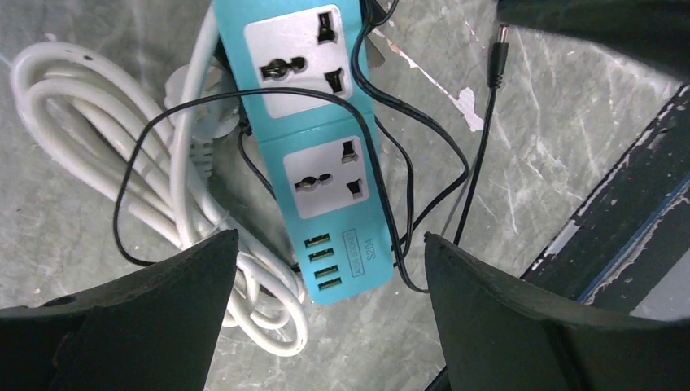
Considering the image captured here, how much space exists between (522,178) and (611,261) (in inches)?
4.67

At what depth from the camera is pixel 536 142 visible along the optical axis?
236mm

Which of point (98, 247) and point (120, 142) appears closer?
point (120, 142)

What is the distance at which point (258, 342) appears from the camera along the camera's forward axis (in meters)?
0.192

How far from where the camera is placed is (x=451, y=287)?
0.111 metres

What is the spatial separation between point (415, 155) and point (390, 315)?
4.64 inches

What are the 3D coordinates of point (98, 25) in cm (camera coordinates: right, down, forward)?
(-11.8, -8.2, 16.6)

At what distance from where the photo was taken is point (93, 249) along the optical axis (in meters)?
0.197

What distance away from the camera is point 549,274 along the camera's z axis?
0.274 metres

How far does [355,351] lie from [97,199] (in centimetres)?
19.4

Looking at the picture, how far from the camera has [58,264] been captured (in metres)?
0.196

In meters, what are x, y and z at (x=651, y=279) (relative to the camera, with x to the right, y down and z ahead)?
(0.261, 0.070, 0.295)

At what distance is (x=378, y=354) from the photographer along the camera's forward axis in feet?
0.867

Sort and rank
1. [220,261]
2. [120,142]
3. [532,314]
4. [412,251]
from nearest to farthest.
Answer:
[532,314], [220,261], [120,142], [412,251]

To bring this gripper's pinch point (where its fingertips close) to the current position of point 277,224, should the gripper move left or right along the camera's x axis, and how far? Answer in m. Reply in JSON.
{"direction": "left", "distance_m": 0.035}

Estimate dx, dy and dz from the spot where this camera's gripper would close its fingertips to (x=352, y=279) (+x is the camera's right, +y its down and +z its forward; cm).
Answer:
(1.1, 2.6, 3.9)

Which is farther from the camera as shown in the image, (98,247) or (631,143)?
(631,143)

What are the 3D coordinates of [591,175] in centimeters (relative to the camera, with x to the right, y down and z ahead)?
(18.2, -1.6, 25.5)

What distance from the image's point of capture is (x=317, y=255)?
17.6cm

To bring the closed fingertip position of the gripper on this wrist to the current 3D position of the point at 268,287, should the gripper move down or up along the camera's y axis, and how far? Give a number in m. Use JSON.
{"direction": "down", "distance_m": 0.029}

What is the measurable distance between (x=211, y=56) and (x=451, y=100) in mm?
144

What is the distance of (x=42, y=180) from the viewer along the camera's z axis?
0.594ft

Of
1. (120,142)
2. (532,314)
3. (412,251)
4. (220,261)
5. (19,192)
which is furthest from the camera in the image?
(412,251)

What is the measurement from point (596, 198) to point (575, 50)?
0.110m

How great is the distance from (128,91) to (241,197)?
0.079 m

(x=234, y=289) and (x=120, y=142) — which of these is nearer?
(x=120, y=142)

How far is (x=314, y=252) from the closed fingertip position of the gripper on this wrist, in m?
0.027
